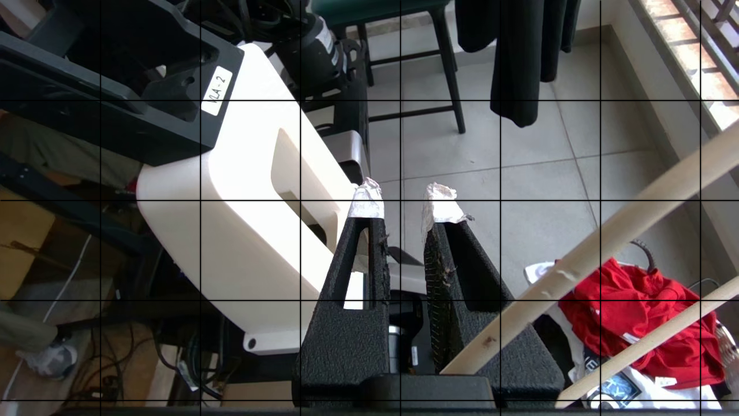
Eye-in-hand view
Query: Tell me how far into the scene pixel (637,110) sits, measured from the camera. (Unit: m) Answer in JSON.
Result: {"estimate_m": 1.34}
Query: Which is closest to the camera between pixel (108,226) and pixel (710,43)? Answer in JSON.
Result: {"estimate": "pixel (710,43)"}
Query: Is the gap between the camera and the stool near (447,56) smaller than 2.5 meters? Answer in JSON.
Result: {"estimate": true}
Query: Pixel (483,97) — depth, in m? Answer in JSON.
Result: {"estimate_m": 1.61}
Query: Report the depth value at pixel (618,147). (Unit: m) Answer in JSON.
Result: {"estimate_m": 1.29}
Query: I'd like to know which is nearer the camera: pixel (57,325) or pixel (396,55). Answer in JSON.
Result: {"estimate": "pixel (57,325)"}
